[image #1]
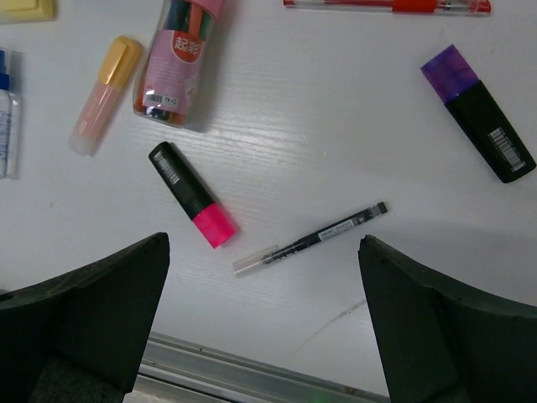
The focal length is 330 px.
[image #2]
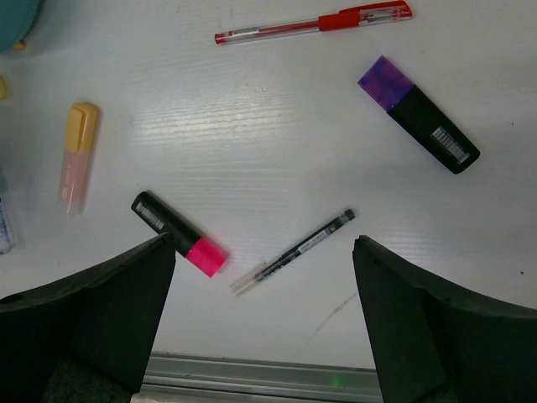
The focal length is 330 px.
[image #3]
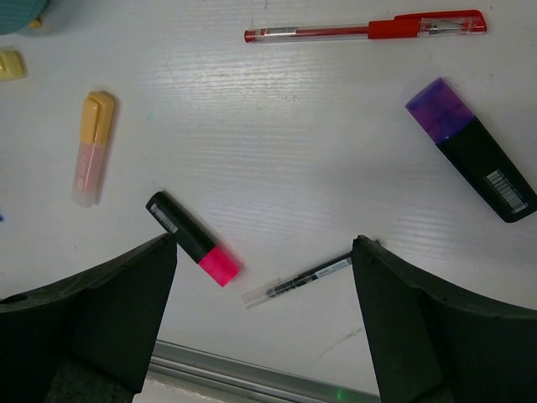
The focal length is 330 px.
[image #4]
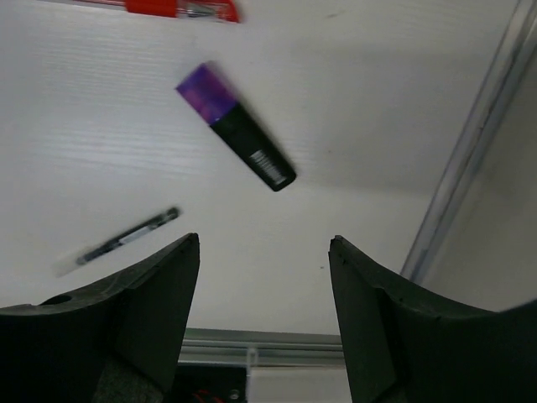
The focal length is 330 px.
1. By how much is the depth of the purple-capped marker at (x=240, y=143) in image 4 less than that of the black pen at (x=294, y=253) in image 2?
7.1 cm.
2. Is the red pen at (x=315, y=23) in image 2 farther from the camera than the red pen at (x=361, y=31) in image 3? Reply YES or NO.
YES.
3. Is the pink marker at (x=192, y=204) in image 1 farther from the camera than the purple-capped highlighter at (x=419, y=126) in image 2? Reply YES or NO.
YES.
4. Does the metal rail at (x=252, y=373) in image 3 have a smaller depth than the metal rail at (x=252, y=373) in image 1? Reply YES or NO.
NO.
